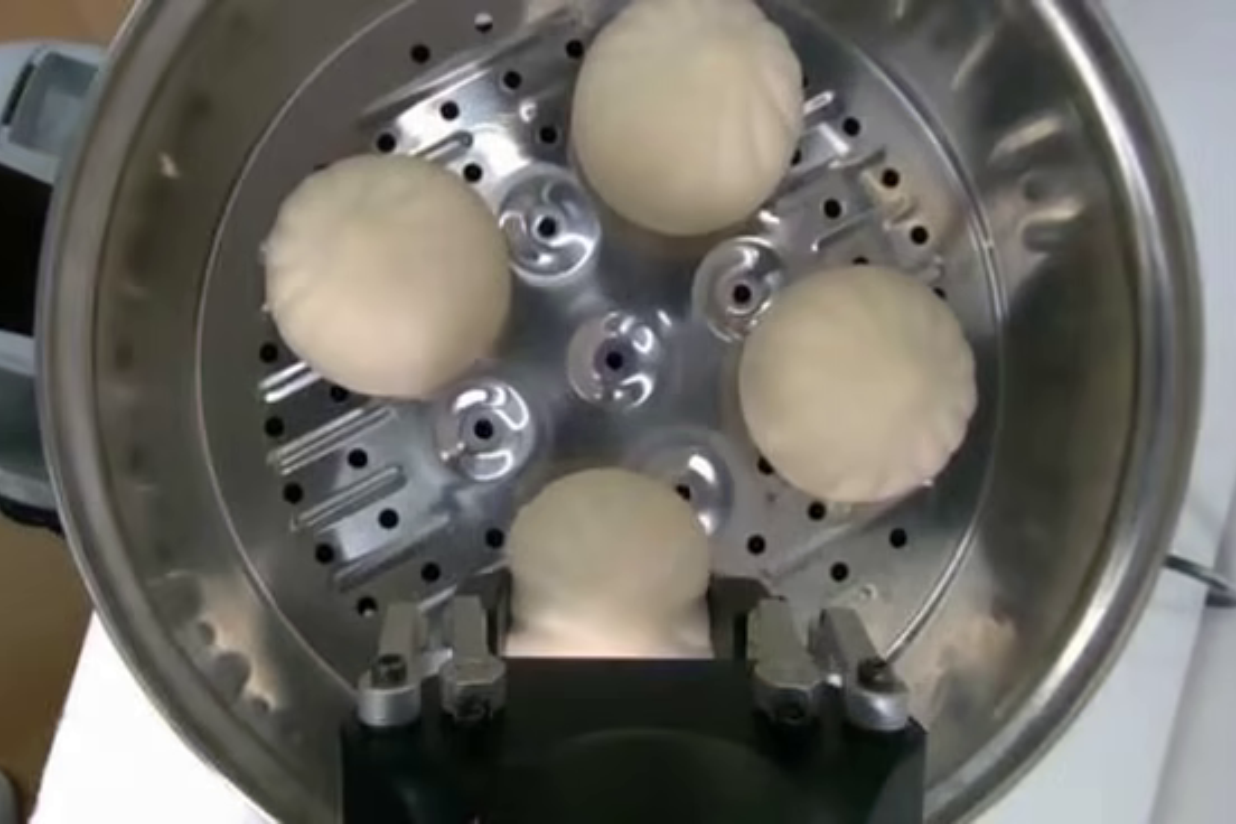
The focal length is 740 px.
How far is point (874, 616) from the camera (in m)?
0.253
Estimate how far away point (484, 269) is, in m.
0.217
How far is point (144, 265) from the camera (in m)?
0.210
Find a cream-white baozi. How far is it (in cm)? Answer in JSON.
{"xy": [856, 370], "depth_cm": 21.3}
